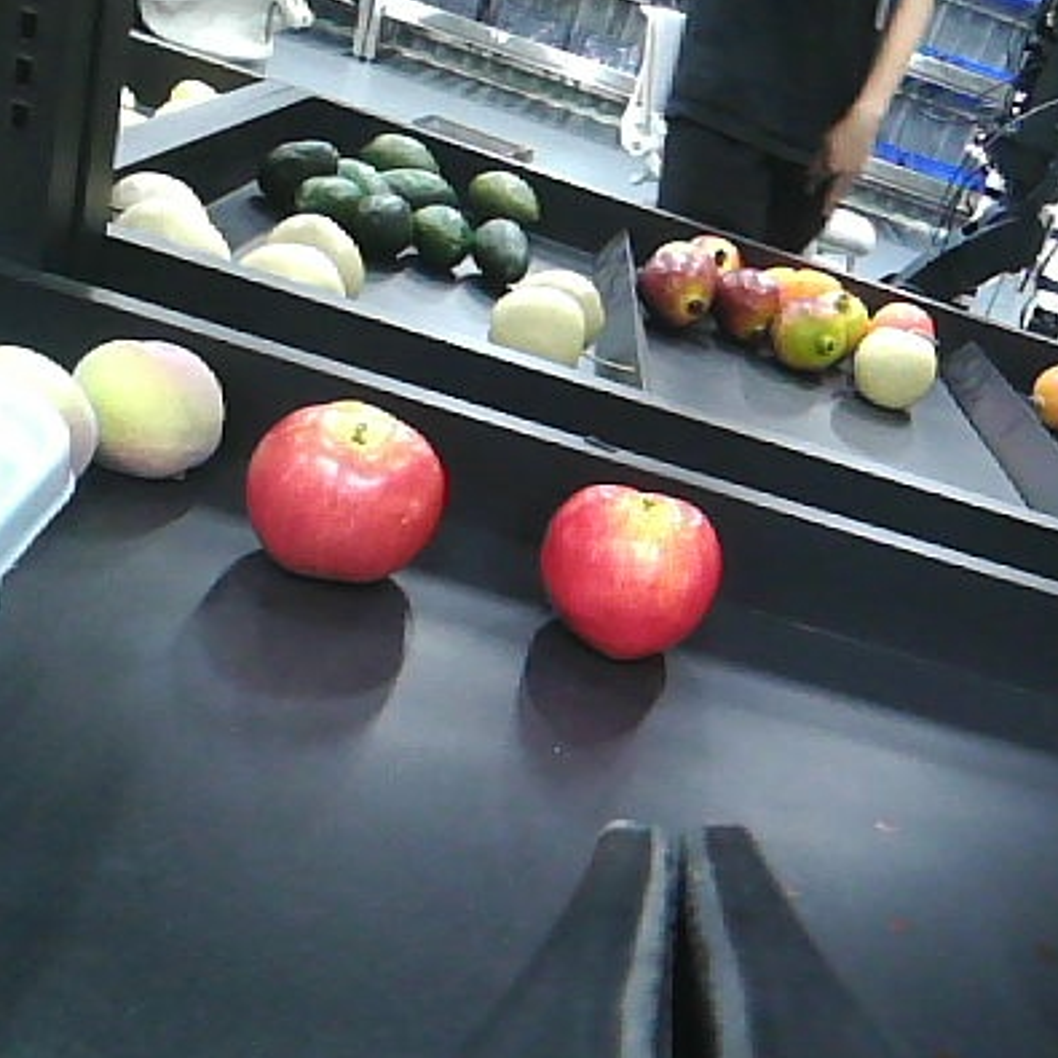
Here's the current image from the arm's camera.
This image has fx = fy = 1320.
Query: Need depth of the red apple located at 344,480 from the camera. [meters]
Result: 0.661
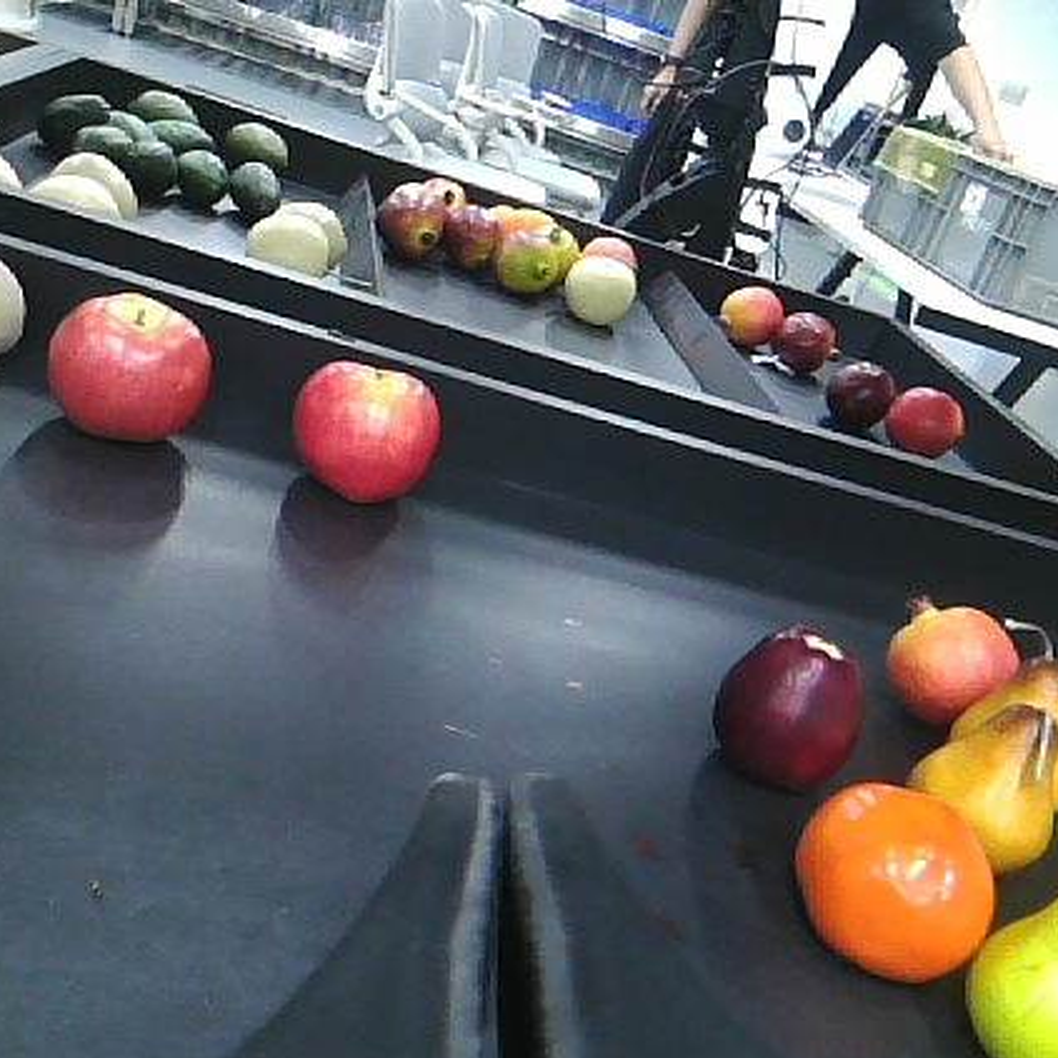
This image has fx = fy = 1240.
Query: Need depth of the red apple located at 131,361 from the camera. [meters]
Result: 0.766
